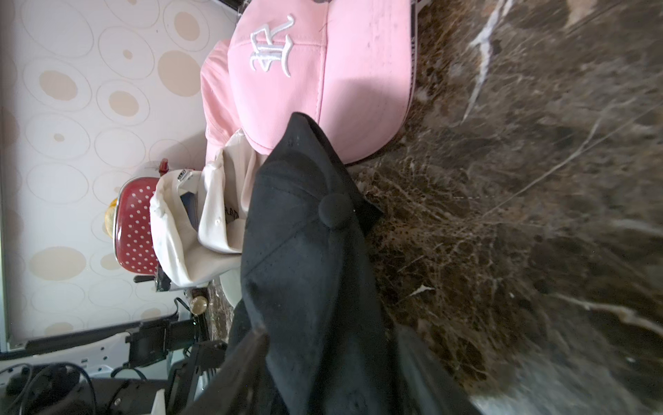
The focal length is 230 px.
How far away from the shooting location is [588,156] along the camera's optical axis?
0.102 metres

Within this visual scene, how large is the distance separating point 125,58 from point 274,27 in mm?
630

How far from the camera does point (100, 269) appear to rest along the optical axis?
71.1 cm

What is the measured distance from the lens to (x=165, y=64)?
2.028 ft

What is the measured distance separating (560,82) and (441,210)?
0.261 ft

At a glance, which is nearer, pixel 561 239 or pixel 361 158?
pixel 561 239

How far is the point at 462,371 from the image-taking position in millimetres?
132

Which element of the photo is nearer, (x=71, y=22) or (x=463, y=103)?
(x=463, y=103)

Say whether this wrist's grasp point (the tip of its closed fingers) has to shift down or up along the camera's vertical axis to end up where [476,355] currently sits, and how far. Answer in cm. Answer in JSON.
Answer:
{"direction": "down", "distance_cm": 2.6}

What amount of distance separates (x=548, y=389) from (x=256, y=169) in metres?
0.320

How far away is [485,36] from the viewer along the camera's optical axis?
138 mm

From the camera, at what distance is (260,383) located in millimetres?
91

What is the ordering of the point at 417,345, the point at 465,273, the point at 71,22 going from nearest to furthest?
the point at 417,345 → the point at 465,273 → the point at 71,22

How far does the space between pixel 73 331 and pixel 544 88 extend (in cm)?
118.9

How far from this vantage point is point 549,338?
0.106 metres

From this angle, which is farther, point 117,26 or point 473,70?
point 117,26

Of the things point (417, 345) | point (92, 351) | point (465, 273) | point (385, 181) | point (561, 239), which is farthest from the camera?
point (92, 351)

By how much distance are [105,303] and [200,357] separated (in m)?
0.760

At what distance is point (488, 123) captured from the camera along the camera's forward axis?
0.133 meters

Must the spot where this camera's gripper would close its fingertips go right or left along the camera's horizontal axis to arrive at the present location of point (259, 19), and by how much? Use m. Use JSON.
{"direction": "left", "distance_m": 0.063}

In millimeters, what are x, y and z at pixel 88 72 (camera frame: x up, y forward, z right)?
(295, 549, -574)

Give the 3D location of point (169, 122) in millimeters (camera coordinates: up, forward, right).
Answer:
(226, 669, -465)

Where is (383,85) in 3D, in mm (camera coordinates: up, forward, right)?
(75, 156, 35)

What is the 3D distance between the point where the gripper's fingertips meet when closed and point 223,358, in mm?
269

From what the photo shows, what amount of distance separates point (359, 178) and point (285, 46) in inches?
4.70

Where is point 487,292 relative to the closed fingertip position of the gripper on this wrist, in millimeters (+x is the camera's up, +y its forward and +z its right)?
(7, 31, 85)

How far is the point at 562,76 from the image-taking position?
4.34 inches
